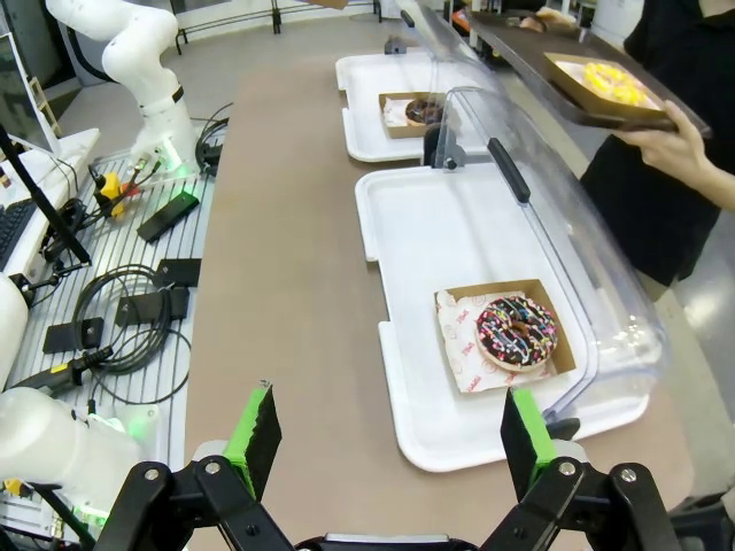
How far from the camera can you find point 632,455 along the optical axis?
0.386 meters

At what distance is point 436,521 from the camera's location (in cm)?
36.6

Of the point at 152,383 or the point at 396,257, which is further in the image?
the point at 152,383

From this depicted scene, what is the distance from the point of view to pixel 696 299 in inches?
60.63

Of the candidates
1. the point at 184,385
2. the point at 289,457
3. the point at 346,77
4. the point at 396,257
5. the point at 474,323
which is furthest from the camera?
the point at 346,77

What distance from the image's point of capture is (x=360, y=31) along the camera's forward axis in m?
3.271

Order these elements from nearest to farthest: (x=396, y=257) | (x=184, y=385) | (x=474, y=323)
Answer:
1. (x=474, y=323)
2. (x=396, y=257)
3. (x=184, y=385)

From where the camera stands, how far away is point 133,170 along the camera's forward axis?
2.967 feet

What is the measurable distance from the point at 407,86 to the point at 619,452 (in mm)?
822

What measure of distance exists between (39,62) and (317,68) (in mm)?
3942

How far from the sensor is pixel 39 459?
12.59 inches

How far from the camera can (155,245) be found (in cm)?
81.7

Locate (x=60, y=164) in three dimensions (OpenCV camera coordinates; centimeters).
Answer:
(-87.5, -34.1, 92.4)

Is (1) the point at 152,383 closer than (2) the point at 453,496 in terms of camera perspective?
No

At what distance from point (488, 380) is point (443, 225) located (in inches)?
9.62

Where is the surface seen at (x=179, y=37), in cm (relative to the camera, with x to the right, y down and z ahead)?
(-189.9, -249.1, 338.9)

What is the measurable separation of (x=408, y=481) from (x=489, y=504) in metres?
0.088

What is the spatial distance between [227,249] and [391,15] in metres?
3.990

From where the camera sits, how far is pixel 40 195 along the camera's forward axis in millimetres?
526

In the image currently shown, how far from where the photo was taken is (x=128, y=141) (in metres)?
2.327

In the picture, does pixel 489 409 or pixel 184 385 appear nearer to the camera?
pixel 489 409

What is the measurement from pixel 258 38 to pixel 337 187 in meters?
3.547

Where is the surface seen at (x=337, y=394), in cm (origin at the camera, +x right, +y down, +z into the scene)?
(-3.5, 12.3, 45.7)
